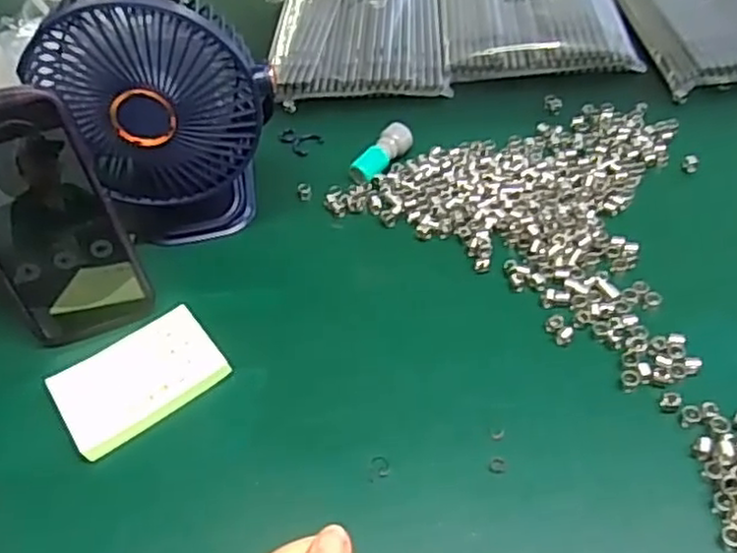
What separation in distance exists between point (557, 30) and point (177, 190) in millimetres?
418

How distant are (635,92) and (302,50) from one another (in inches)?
12.99

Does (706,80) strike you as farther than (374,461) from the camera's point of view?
Yes

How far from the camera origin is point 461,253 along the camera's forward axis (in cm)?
50.5

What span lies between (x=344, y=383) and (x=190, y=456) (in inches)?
3.91

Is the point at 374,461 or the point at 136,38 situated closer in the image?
the point at 374,461

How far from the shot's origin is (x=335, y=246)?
520 mm

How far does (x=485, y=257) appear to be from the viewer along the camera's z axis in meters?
0.49

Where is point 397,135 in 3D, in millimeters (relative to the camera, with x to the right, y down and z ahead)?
(24, -119, 582)

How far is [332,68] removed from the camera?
0.68m

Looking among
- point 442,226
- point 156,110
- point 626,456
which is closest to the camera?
point 626,456

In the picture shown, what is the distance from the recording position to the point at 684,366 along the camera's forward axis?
16.00 inches

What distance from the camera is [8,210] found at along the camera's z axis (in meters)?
0.43

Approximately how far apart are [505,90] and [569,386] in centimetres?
33.5

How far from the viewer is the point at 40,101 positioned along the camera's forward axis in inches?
15.85

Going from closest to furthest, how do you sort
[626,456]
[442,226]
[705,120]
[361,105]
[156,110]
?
[626,456] → [156,110] → [442,226] → [705,120] → [361,105]

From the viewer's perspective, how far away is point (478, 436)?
1.312ft

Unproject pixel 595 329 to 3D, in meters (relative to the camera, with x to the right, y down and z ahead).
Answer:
(0.146, 0.034, 0.438)

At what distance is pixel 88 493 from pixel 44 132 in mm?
207

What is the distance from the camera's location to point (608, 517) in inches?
14.13

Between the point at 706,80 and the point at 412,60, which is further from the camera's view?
the point at 412,60

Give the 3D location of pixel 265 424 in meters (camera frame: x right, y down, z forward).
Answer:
(-0.062, 0.089, 0.426)

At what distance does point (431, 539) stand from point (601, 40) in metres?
0.51
